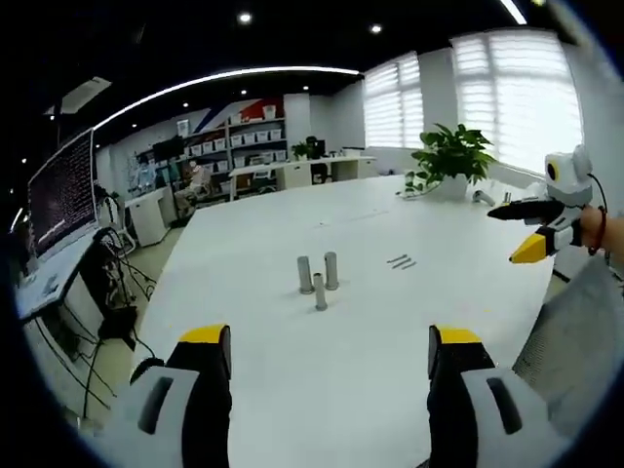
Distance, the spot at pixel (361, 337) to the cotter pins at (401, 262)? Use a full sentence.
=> The Euclidean distance from the spot at pixel (361, 337) to the cotter pins at (401, 262) measures 21cm.
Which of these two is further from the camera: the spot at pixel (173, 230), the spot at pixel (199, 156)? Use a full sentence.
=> Given the spot at pixel (173, 230) and the spot at pixel (199, 156), the farther one from the lens is the spot at pixel (199, 156).
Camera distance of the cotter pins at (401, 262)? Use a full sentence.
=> From where the picture was taken, the cotter pins at (401, 262) are about 41cm away.
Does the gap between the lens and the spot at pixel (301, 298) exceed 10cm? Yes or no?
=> Yes.
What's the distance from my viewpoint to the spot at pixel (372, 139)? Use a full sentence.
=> The distance between the camera and the spot at pixel (372, 139) comes out to 402cm.
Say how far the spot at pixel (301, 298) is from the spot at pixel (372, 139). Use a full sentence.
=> As the crow flies, the spot at pixel (301, 298) to the spot at pixel (372, 139) is 442cm.
